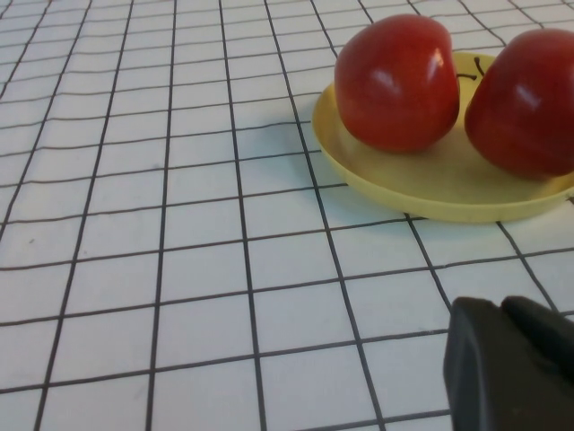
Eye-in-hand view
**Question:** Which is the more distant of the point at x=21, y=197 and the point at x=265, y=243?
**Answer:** the point at x=21, y=197

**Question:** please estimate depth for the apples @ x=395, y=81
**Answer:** about 0.309m

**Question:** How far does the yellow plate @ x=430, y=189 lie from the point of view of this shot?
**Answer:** about 0.331m

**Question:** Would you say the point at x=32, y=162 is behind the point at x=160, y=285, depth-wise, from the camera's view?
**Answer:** yes

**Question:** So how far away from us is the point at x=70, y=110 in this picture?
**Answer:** about 0.432m

